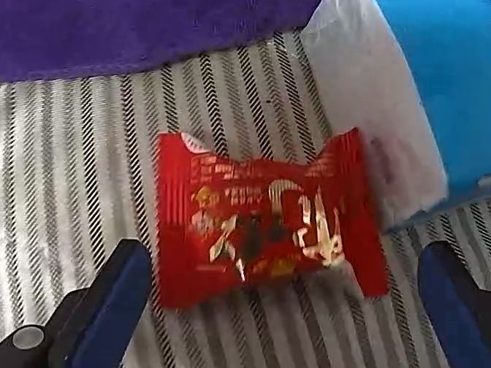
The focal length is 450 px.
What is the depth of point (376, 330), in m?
0.140
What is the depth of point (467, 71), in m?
0.120
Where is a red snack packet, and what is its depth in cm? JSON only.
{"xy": [233, 221], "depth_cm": 12.8}
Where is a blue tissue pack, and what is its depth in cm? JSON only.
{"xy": [481, 76], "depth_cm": 12.1}
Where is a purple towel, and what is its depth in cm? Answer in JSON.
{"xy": [58, 6], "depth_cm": 13.1}
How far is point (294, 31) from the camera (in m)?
0.187
